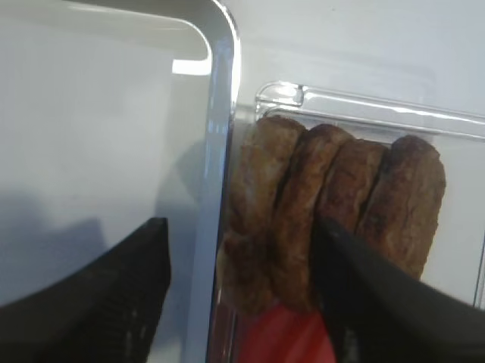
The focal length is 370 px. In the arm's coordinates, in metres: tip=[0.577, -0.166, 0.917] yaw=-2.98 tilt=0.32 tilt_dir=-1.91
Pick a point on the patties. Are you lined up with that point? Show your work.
Patties: at (333, 204)
Going straight down, the gripper lands at: (238, 236)
Error right in the image ≈ 0.041 m
Error up in the image ≈ 0.009 m
Image right, in the arm's axes = (cos(yaw), sin(yaw)) = (cos(-2.98), sin(-2.98)) = (-0.987, -0.161)
Image up, in the arm's axes = (-sin(yaw), cos(yaw)) = (0.161, -0.987)
Move = error right * image right + error up * image up = 0.041 * (-0.987, -0.161) + 0.009 * (0.161, -0.987) = (-0.039, -0.015) m
Goal = tip + move = (0.577, -0.166) + (-0.039, -0.015) = (0.538, -0.181) m
Length of the move = sqrt((-0.039)^2 + (-0.015)^2) = 0.042 m
Lined up (within 0.02 m)? 0.042 >= 0.02, so no
